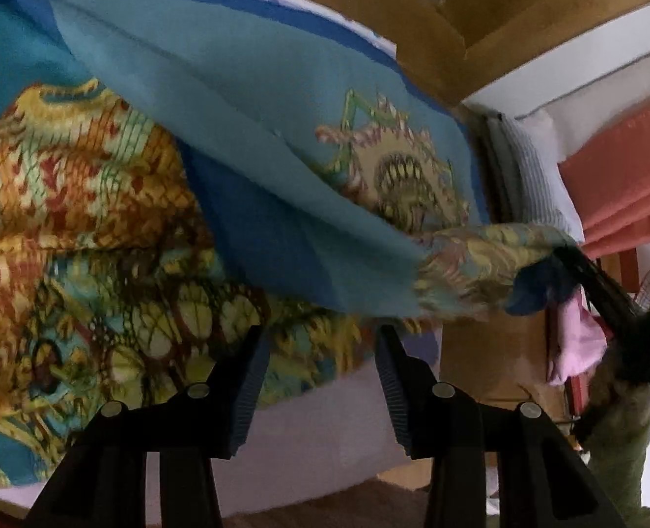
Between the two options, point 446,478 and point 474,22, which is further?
point 474,22

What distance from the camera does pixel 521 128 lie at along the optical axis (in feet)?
1.180

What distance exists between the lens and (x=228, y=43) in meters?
0.171

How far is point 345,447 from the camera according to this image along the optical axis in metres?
0.176

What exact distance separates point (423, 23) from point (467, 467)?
0.394m

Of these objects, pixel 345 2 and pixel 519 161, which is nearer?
pixel 345 2

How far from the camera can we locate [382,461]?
189 mm

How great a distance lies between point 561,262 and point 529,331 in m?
0.238

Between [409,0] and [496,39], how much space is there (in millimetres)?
137

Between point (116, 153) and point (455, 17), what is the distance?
44.3cm

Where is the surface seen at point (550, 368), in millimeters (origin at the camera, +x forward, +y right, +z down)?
(433, 428, 203)

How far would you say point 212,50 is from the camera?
0.164 metres

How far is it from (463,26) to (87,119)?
0.435 metres

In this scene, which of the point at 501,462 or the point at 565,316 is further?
the point at 565,316

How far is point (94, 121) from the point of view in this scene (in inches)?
4.46

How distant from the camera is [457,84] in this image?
35.9 cm

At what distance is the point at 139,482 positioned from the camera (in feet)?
0.165

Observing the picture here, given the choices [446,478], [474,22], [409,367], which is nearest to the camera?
[446,478]

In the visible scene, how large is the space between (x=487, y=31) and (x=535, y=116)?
250 mm

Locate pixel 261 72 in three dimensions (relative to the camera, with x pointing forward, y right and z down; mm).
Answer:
(185, -46, -139)

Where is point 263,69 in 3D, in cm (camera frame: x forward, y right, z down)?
(18.6, -4.5, -14.2)

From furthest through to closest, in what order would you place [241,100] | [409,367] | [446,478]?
[241,100]
[409,367]
[446,478]

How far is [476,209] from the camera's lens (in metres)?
0.347
